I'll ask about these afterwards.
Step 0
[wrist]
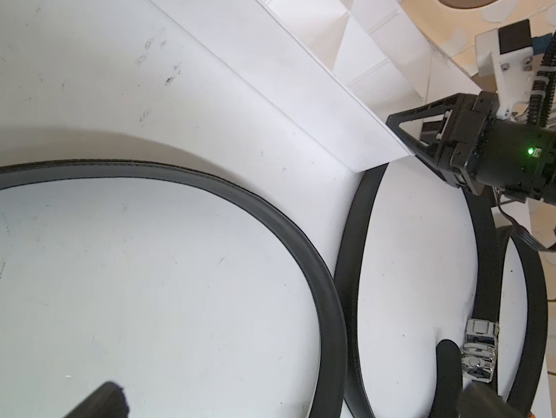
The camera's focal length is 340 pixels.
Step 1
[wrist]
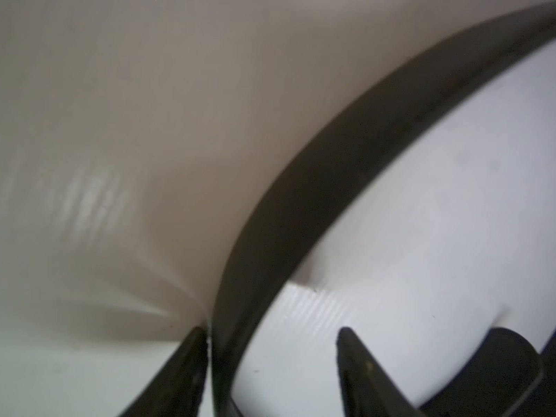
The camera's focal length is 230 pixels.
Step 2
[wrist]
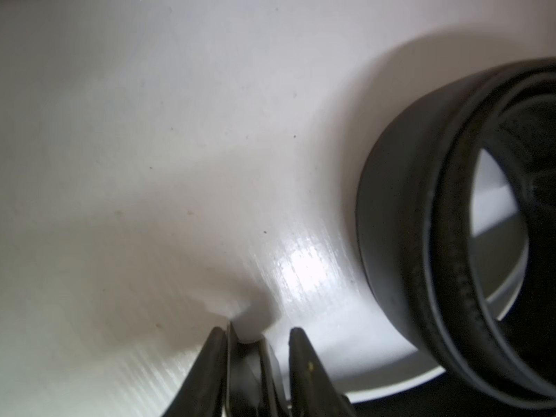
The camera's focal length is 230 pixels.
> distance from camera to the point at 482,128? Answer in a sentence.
I'd estimate 7.2 cm.
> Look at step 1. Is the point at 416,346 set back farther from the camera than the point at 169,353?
Yes.
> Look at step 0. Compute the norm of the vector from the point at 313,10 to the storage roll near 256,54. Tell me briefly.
About 10.4 cm.
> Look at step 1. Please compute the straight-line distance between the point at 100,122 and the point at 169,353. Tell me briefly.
Somewhere around 8.7 cm.
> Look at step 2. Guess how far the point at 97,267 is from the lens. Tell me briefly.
Somewhere near 8.5 cm.
